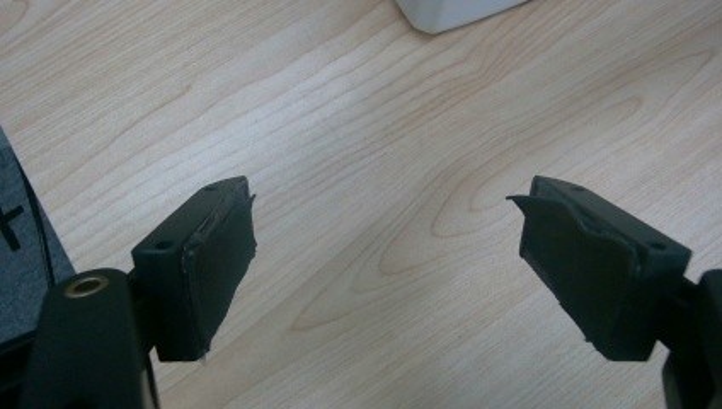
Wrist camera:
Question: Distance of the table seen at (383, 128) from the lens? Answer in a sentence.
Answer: The distance between the lens and the table seen at (383, 128) is 18.3 centimeters.

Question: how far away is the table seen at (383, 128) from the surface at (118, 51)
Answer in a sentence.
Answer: The segment joining the surface at (118, 51) and the table seen at (383, 128) has a length of 14.4 centimeters.

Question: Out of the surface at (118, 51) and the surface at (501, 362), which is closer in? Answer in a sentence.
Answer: Of the surface at (501, 362) and the surface at (118, 51), the one nearer the lens is the surface at (501, 362).

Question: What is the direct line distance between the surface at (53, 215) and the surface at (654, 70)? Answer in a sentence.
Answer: The real-world distance between the surface at (53, 215) and the surface at (654, 70) is approximately 30.9 centimeters.

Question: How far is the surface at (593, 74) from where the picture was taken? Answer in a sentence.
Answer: In camera coordinates, the surface at (593, 74) has a depth of 19.0 centimeters.

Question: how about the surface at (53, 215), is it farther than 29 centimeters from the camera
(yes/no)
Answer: No

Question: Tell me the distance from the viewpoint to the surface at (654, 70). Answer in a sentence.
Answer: The surface at (654, 70) lies at roughly 19.1 centimeters from the camera.

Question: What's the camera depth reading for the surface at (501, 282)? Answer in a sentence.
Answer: The surface at (501, 282) has a depth from the camera of 17.1 centimeters.

